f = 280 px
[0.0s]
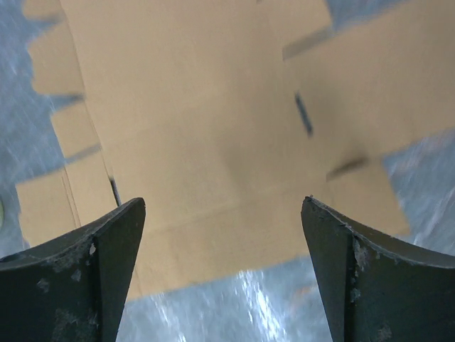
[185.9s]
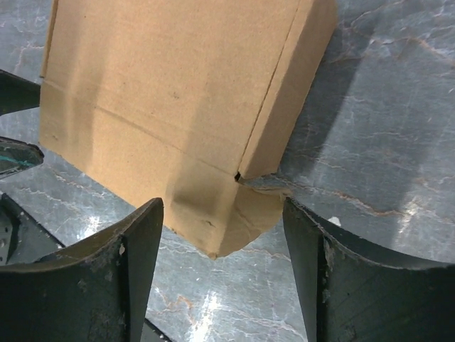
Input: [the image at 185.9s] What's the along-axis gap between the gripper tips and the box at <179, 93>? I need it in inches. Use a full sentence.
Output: The gripper's remaining advance to be level with the box at <179, 93> is 1.7in.
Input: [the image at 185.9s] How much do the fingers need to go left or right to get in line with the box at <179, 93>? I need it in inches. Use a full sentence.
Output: The left-right offset of the box at <179, 93> with respect to the end effector is 0.9in to the left.
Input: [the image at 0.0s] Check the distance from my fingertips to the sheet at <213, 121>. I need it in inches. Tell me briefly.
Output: Distance from the fingertips to the sheet at <213, 121>: 3.6in.
